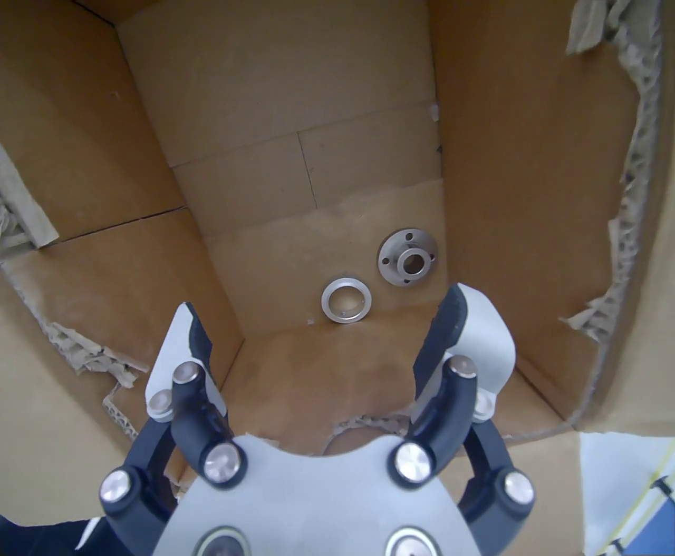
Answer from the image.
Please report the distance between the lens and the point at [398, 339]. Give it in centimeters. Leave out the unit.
21.6
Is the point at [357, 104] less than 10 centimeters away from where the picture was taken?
No
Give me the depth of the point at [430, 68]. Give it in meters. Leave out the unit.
0.179
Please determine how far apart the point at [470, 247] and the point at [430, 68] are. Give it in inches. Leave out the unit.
5.5
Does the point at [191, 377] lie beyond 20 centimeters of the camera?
No
